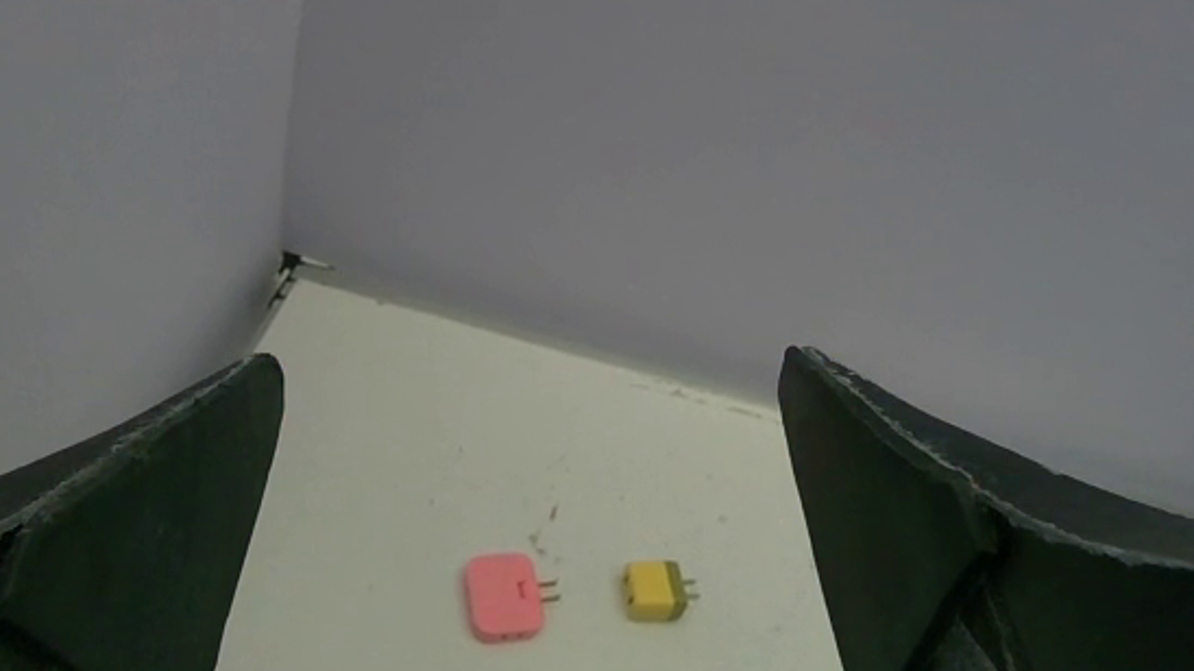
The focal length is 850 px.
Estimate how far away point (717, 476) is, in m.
0.827
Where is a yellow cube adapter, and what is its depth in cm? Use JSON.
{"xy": [656, 589], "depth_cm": 68.3}
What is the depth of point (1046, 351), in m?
0.887
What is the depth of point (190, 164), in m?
0.644
